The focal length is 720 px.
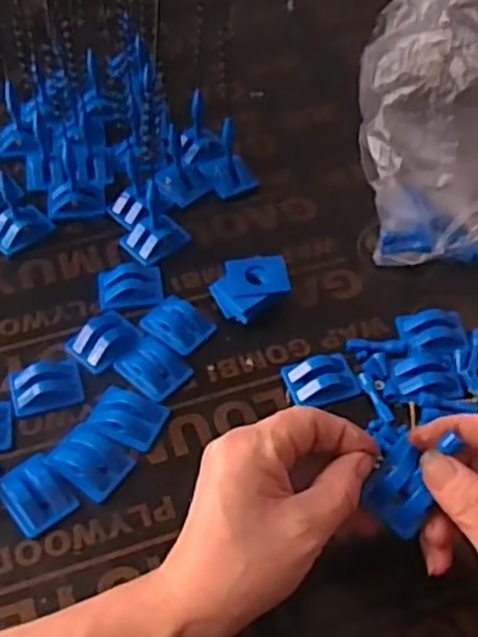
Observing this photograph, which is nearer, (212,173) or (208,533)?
(208,533)

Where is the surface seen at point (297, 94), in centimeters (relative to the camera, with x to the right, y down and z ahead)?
(5.4, -20.6, 67.7)

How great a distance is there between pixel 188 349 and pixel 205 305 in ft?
0.122

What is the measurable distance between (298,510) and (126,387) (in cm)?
18.4

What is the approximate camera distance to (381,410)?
45.5cm

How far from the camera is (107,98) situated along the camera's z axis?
606 millimetres

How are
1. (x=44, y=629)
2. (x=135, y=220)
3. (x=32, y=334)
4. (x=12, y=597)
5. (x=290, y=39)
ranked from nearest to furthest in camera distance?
1. (x=44, y=629)
2. (x=12, y=597)
3. (x=32, y=334)
4. (x=135, y=220)
5. (x=290, y=39)

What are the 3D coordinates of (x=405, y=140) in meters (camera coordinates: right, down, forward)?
(0.114, -0.122, 0.505)

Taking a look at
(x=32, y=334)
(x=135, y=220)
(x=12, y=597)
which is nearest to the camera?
(x=12, y=597)

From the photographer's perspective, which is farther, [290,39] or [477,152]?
[290,39]

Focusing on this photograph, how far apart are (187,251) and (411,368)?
185 millimetres

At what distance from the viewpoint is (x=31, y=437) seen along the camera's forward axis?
43.9cm

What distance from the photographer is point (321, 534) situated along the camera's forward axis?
0.314 metres

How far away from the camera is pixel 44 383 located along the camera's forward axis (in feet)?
1.500

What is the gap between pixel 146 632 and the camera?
0.984ft

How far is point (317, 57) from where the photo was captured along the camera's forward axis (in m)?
0.710

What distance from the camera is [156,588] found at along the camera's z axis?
1.018 ft

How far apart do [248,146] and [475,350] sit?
0.267 m

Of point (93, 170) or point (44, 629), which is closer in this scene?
point (44, 629)

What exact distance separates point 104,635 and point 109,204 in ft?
1.148

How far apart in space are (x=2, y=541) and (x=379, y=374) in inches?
9.98

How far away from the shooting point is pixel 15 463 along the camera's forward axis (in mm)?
430

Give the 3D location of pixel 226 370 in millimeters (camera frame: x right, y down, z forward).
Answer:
(-8, 35, 477)
